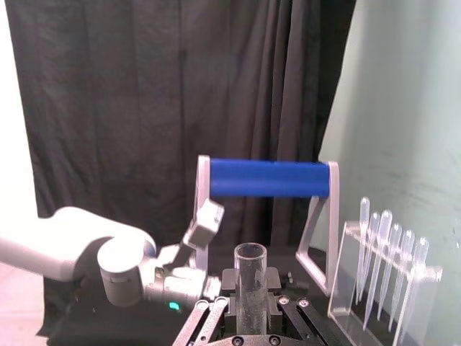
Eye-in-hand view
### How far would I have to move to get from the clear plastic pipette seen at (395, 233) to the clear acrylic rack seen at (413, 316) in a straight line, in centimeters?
11.3

